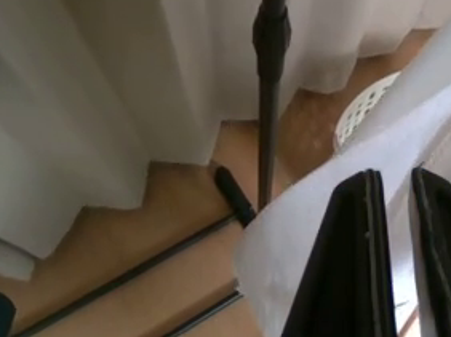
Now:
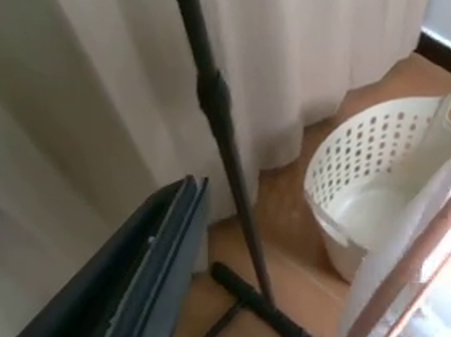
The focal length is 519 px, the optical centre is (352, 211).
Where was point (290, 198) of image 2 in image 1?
[316, 125]
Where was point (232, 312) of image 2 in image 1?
[222, 223]
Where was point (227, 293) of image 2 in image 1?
[225, 201]
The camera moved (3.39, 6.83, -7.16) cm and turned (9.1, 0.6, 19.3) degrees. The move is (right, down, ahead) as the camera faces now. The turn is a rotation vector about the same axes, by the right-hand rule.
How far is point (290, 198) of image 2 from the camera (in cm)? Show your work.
In image 1: (316, 125)
Lens distortion: small
With the camera's turn undone = (316, 125) rotated by (-9.1, -0.6, -19.3) degrees = (299, 224)
Disparity in y = 224 − 198 = 26 px
Pixels from centre = 224 − 211 = 13 px
Depth = (focal length × move down − pixels from centre × move ahead) / disparity = (519 × 6.83 − 13 × (-7.16)) / 26 = (3544.77 − (-93.08)) / 26 = 3637.85 / 26 = 139.9 cm
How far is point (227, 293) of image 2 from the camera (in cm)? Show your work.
In image 1: (225, 201)
Lens distortion: small
With the camera's turn undone = (225, 201) rotated by (-9.1, -0.6, -19.3) degrees = (235, 327)
Disparity in y = 327 − 293 = 34 px
Pixels from centre = 327 − 211 = 116 px
Depth = (focal length × move down − pixels from centre × move ahead) / disparity = (519 × 6.83 − 116 × (-7.16)) / 34 = (3544.77 − (-830.56)) / 34 = 4375.33 / 34 = 128.7 cm
